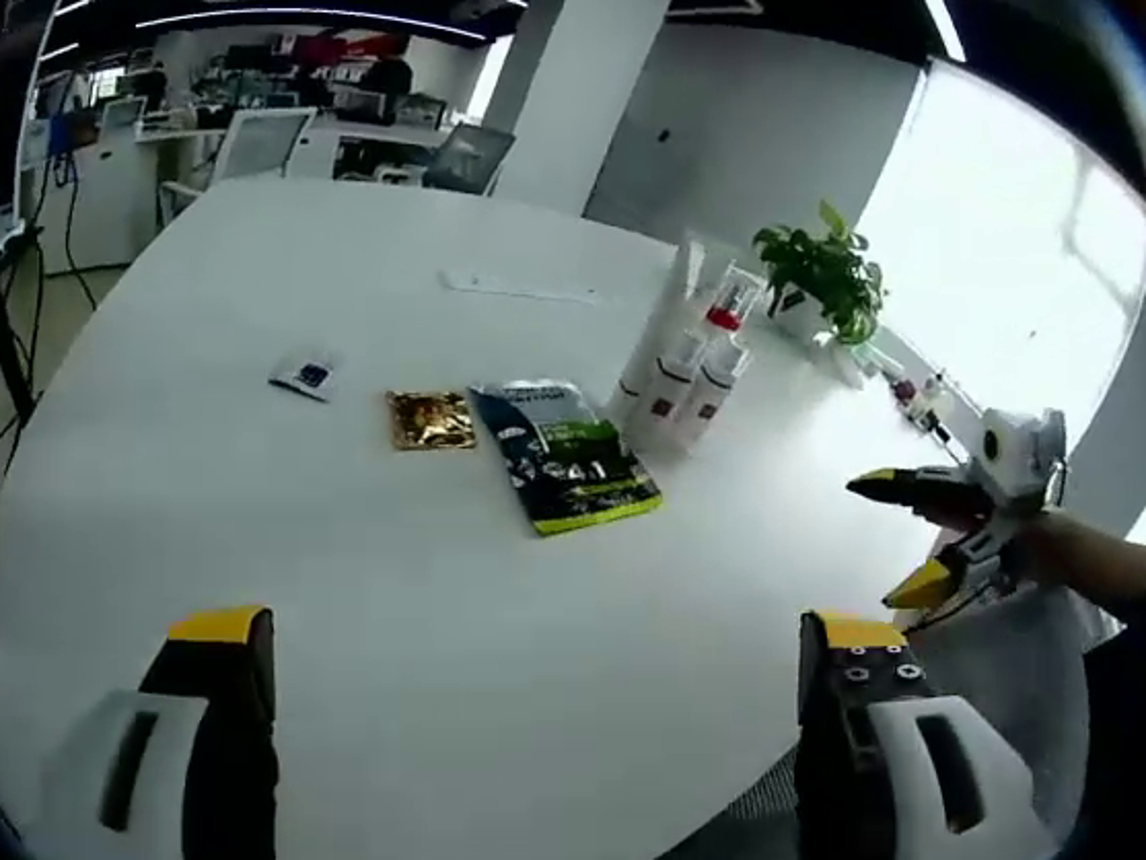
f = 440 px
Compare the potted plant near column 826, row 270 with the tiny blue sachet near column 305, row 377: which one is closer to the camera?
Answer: tiny blue sachet
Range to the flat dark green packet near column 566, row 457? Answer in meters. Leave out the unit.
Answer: 0.336
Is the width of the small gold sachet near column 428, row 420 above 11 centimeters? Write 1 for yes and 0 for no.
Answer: 0
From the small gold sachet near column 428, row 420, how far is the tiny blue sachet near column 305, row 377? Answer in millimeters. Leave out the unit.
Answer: 110
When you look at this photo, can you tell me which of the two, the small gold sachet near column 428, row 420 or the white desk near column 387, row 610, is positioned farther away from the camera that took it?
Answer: small gold sachet
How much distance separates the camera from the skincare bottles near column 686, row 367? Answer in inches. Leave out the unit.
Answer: 12.7
